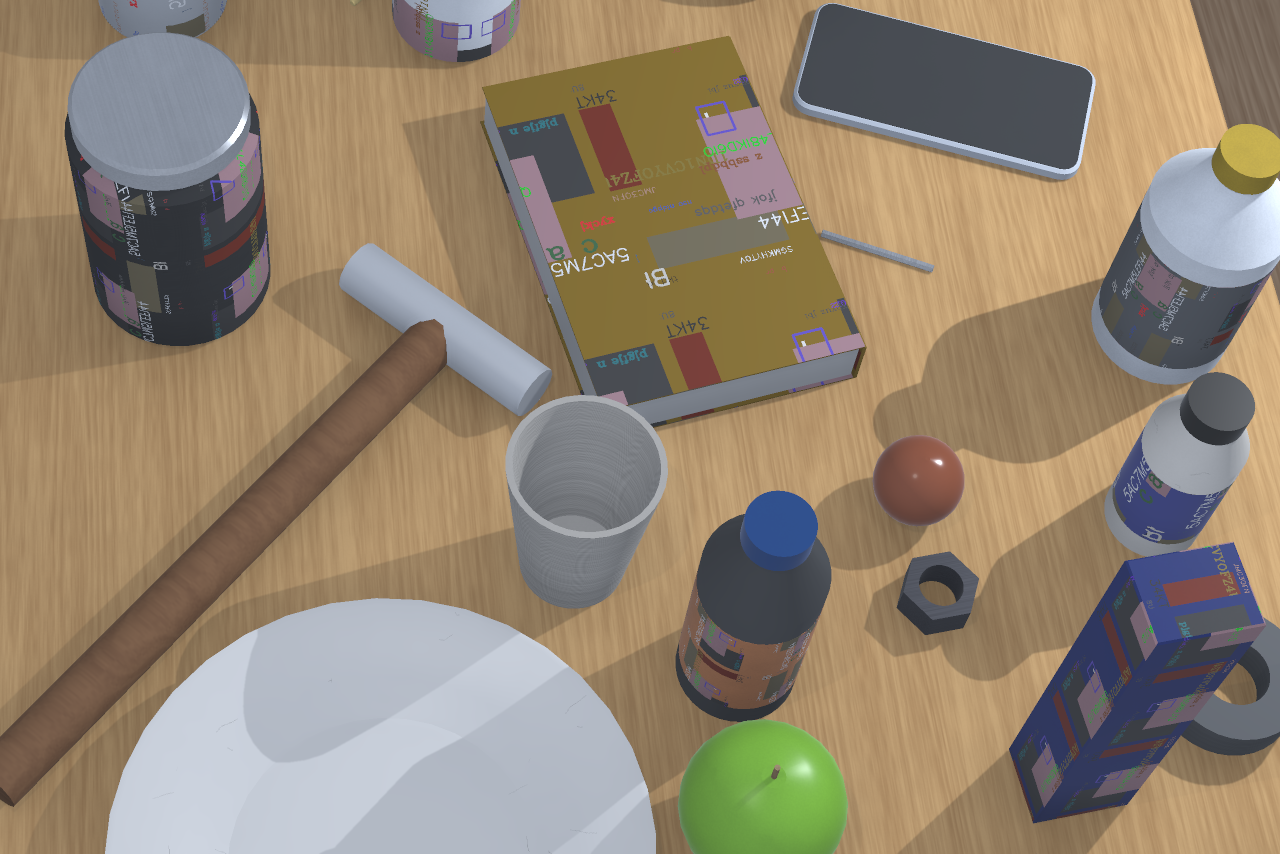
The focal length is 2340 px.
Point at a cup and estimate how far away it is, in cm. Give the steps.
Pixel: (582, 490)
Endpoints: (505, 464), (643, 531)
Apparent span = sqrt((643 - 505)**2 + (531 - 464)**2) = 153 px
Real span ~ 6.6 cm
Distance from the camera = focal length * real span / apparent span = 2340 * 6.6 / 153 = 100.9 cm
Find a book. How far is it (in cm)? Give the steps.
Pixel: (669, 233)
Endpoints: (539, 280), (795, 185)
Apparent span = sqrt((795 - 539)**2 + (280 - 185)**2) = 273 px
Real span ~ 13.7 cm
Distance from the camera = focal length * real span / apparent span = 2340 * 13.7 / 273 = 117.4 cm
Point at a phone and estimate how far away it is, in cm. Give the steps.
Pixel: (945, 91)
Endpoints: (804, 54), (1086, 127)
Apparent span = sqrt((1086 - 804)**2 + (127 - 54)**2) = 291 px
Real span ~ 15.2 cm
Distance from the camera = focal length * real span / apparent span = 2340 * 15.2 / 291 = 122.2 cm
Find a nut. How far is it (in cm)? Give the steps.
Pixel: (946, 575)
Endpoints: (927, 634), (948, 552)
Apparent span = sqrt((948 - 927)**2 + (634 - 552)**2) = 85 px
Real span ~ 4.0 cm
Distance from the camera = focal length * real span / apparent span = 2340 * 4.0 / 85 = 110.1 cm
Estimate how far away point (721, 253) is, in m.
1.14
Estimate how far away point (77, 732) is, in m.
1.00
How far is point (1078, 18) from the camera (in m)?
1.27
